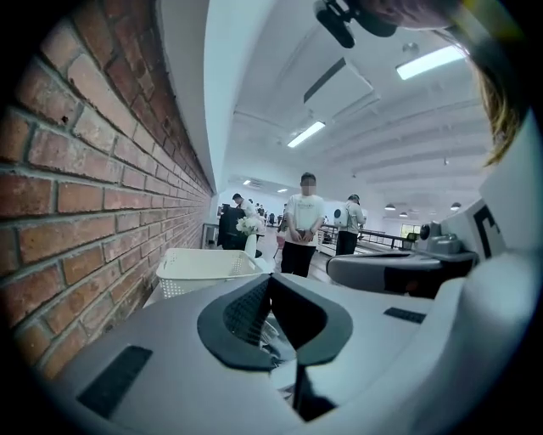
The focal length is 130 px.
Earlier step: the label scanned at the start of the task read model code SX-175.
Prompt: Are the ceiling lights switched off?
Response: No, the ceiling lights are on.

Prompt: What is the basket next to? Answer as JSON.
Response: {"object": "basket", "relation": "next to", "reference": "brick wall"}

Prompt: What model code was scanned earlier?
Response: The model code scanned earlier was SX-175.

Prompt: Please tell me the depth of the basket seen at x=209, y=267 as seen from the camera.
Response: approximately 0.54 metres

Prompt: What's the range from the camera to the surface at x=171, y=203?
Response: approximately 0.57 metres

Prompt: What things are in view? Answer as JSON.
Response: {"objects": ["brick wall", "basket", "people", "ceiling lights", "railing", "gripper"]}

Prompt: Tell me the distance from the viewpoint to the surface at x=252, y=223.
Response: approximately 0.77 metres

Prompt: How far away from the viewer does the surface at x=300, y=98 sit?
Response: approximately 1.69 metres

